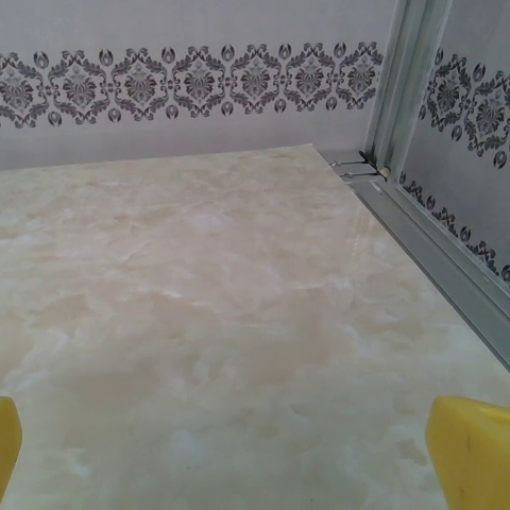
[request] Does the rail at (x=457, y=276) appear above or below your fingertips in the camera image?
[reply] above
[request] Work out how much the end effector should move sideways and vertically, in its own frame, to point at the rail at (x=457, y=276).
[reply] right: 0.172 m, down: 0.071 m
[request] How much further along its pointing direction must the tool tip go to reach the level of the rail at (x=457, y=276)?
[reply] 0.199 m
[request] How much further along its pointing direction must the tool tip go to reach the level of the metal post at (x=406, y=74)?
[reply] 0.398 m
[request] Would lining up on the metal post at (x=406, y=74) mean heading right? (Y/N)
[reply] Y
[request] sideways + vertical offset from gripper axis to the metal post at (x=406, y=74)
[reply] right: 0.190 m, up: 0.058 m
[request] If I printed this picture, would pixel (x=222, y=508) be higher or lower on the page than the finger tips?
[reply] lower
